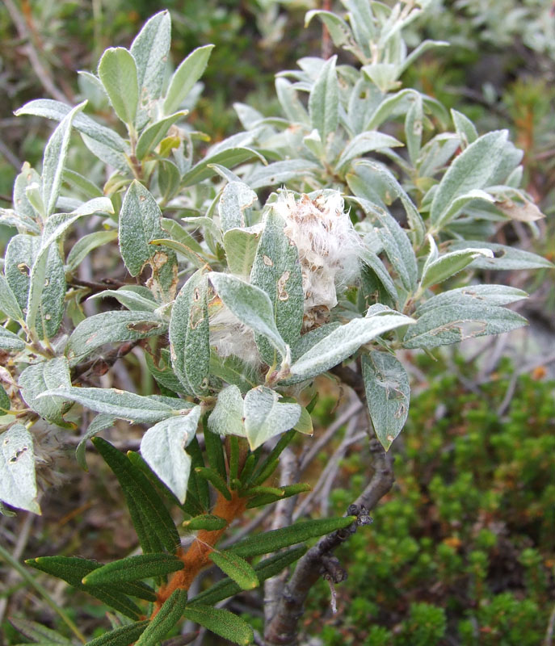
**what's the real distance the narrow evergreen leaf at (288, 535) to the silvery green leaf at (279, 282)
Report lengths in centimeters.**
I'd say 6.6 cm.

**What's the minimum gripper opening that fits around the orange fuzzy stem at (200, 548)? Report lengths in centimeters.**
Around 0.5 cm, I'd say.

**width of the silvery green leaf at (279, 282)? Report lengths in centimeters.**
roughly 1.1 cm

